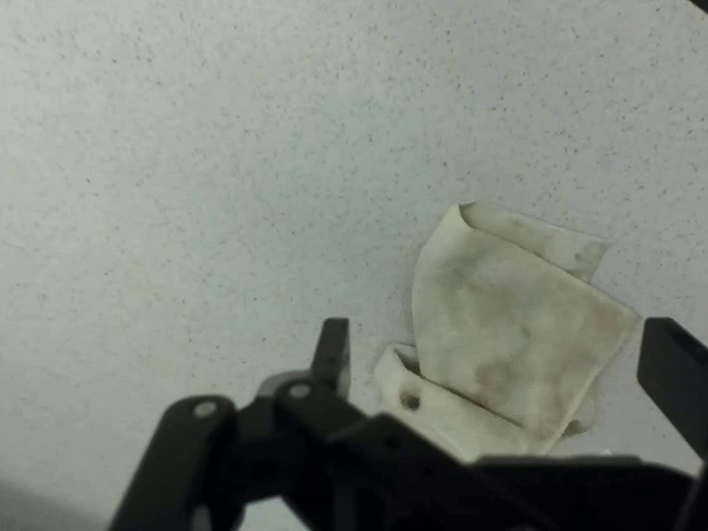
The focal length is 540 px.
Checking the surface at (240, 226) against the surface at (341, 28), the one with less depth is the surface at (341, 28).
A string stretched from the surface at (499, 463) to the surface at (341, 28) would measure 28.0 centimeters.
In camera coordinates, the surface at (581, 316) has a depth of 36.2 centimeters.
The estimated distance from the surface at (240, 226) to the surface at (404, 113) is 13.3 centimeters.
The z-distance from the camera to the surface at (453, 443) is 41.8 centimeters.
